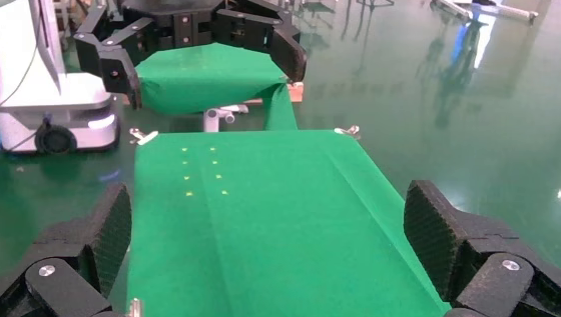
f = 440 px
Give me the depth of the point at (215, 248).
~76.0 cm.
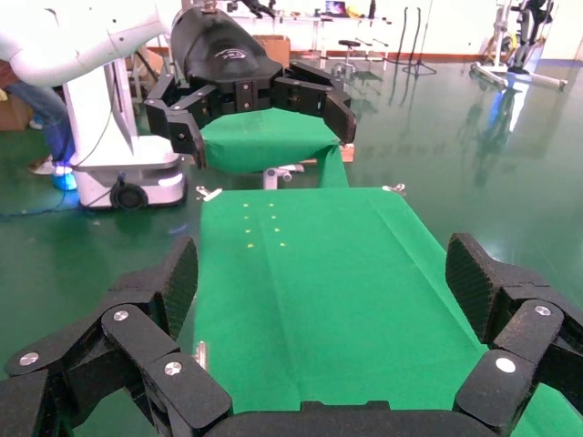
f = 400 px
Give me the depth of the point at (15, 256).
~163.2 cm.
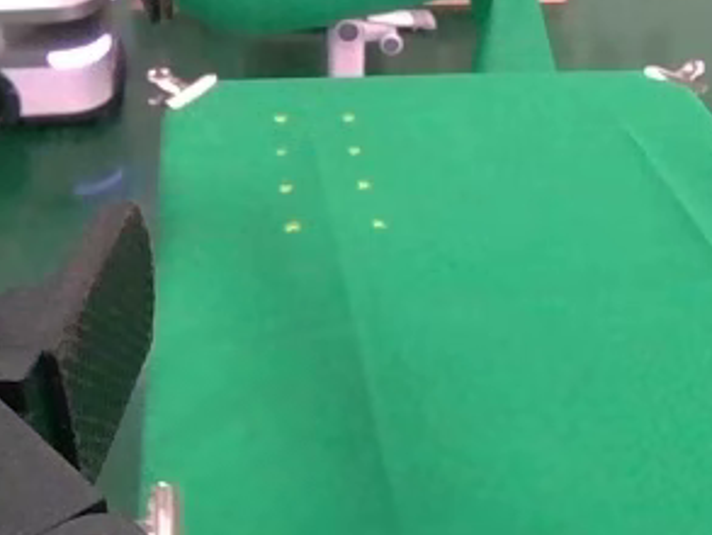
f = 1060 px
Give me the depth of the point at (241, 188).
~95.0 cm.
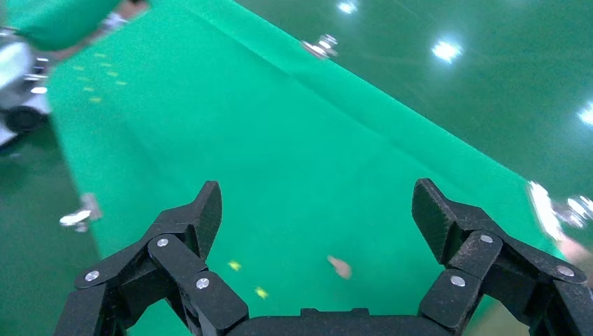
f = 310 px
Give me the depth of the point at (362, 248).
~44.2 cm.
